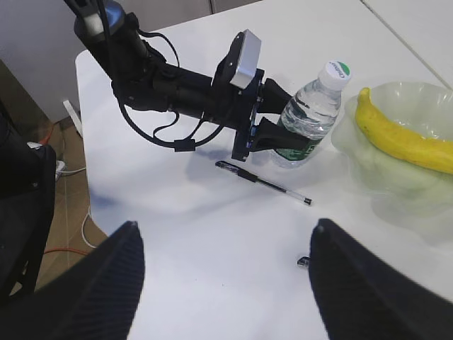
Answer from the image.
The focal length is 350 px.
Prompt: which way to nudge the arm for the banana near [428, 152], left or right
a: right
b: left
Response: a

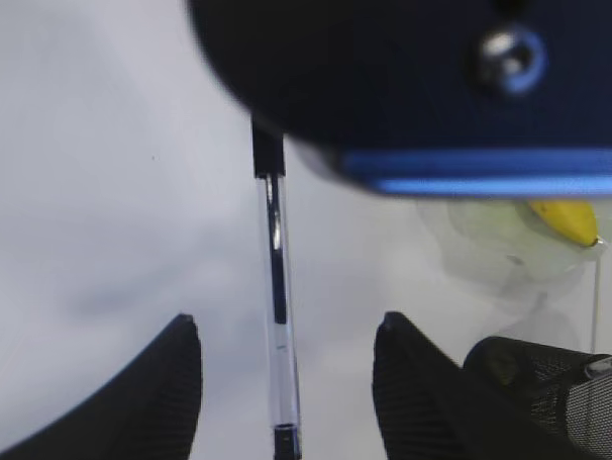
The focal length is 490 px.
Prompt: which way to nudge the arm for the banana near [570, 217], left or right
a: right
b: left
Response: a

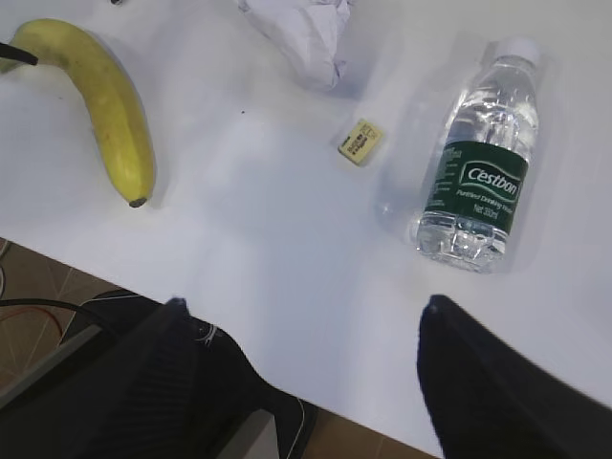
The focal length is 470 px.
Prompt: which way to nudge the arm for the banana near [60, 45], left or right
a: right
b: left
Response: b

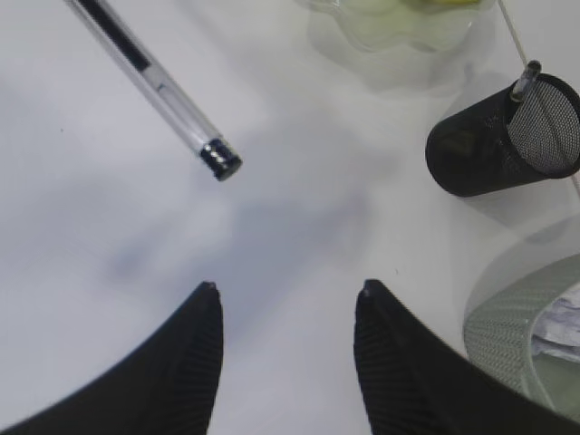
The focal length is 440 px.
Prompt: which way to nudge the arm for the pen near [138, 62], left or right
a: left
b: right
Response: a

